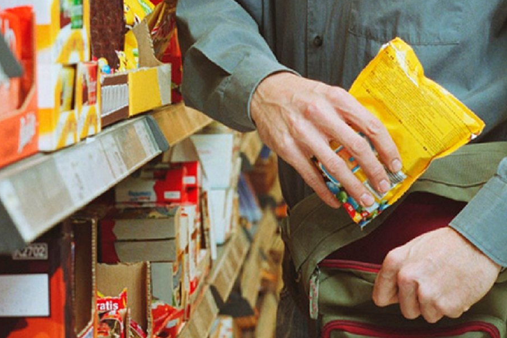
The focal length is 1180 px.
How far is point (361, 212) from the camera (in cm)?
125.2
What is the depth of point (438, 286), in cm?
120.9
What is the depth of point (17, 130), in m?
0.88
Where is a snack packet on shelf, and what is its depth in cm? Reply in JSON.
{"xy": [404, 122], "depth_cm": 121.7}
